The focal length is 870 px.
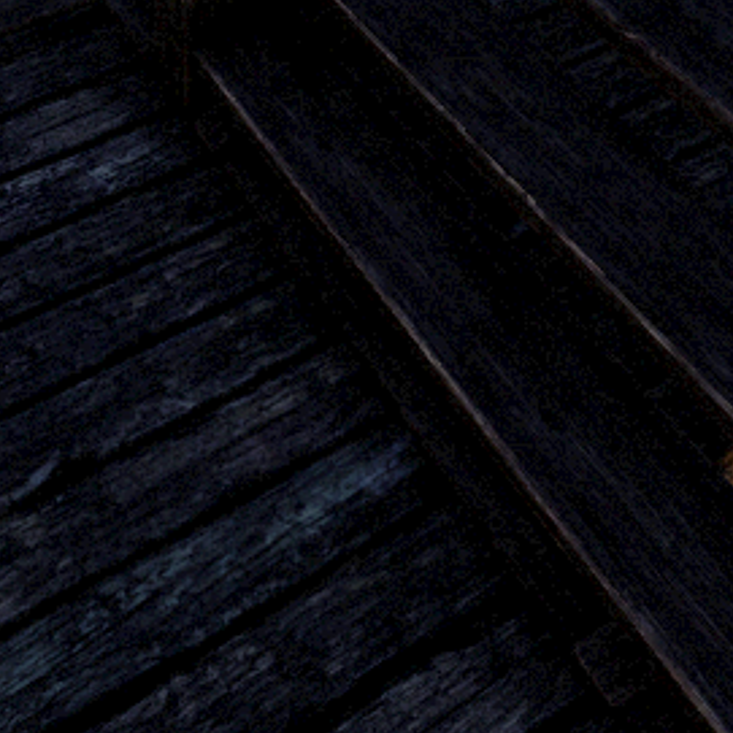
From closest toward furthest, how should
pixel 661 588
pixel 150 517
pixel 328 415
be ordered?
pixel 661 588 < pixel 150 517 < pixel 328 415

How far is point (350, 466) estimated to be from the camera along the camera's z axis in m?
2.17

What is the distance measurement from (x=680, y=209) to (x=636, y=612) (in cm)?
81

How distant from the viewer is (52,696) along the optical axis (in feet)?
6.09

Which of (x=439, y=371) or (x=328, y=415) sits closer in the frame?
(x=439, y=371)

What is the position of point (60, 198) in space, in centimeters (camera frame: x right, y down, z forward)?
(-88, -47, 234)

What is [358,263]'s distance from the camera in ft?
6.64

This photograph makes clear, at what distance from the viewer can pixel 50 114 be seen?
246cm

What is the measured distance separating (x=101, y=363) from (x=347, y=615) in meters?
0.82

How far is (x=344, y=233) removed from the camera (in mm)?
2046

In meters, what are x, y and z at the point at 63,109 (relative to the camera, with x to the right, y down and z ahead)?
(-0.93, -0.79, 2.48)

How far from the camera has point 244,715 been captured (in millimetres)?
1920

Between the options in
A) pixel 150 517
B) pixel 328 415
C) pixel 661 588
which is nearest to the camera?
pixel 661 588

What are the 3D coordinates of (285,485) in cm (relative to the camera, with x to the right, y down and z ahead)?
(-21, 26, 212)

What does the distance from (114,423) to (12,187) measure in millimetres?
792

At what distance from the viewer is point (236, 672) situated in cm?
195

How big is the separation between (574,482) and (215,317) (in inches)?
36.7

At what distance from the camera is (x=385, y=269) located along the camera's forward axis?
6.64 feet

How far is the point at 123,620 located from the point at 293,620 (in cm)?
37

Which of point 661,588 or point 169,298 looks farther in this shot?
point 169,298

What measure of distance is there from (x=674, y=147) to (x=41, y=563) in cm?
213

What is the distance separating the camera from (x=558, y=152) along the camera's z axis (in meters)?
2.02
